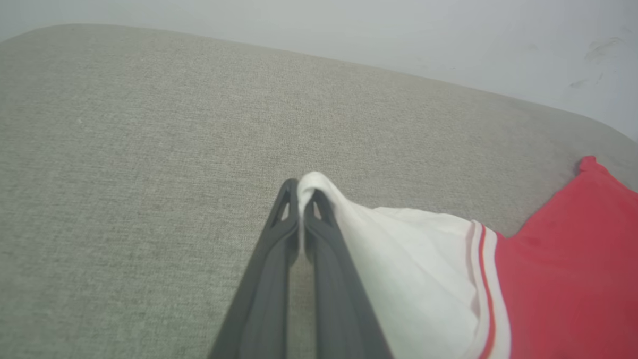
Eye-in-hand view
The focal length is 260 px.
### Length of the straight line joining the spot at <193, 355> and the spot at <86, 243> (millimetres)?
about 83 millimetres

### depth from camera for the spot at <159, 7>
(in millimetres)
about 479 millimetres

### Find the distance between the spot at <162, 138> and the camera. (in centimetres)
about 19.5 centimetres

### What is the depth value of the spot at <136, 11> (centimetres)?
about 48.1 centimetres

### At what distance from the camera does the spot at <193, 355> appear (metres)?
about 0.119 metres

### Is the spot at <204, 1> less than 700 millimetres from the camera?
yep

